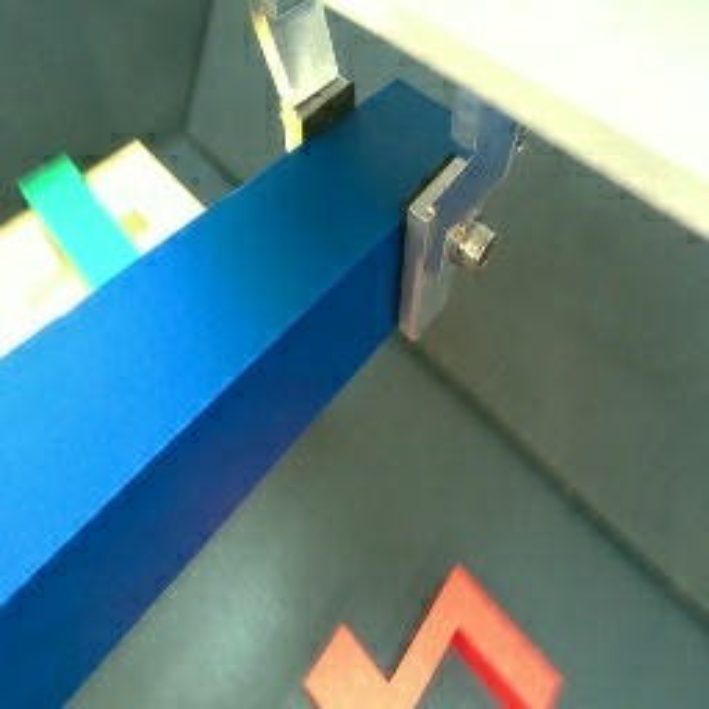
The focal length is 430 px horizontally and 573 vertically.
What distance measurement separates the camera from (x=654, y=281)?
268 mm

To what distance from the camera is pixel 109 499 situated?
0.233 feet

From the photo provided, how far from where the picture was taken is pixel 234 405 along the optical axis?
8.5cm

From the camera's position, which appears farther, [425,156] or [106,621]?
[425,156]

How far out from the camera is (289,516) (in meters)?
0.294

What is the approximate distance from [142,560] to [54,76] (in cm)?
42.7

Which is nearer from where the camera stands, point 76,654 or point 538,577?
point 76,654

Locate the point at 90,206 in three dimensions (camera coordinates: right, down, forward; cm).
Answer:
(-18.3, -7.9, 30.6)

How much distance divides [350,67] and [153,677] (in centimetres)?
36.6

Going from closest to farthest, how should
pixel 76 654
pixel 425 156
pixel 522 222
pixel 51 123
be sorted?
pixel 76 654, pixel 425 156, pixel 522 222, pixel 51 123

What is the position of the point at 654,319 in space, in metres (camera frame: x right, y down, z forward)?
(0.194, -0.016, 0.269)

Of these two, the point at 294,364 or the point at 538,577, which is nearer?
the point at 294,364

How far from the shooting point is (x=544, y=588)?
0.278 metres

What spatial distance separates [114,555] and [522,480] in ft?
0.955

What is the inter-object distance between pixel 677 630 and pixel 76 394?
0.344 meters

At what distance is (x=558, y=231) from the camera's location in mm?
295

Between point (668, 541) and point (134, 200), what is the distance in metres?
0.429

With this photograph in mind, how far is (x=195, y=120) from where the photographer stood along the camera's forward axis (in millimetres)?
468

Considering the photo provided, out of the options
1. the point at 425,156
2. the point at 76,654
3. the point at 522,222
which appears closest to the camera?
the point at 76,654

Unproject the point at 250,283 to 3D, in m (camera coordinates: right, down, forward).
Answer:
(-0.021, -0.011, 0.094)

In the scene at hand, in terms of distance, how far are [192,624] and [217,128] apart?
1.173 feet

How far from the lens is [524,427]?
12.31 inches

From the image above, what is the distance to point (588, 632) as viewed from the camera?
10.52 inches
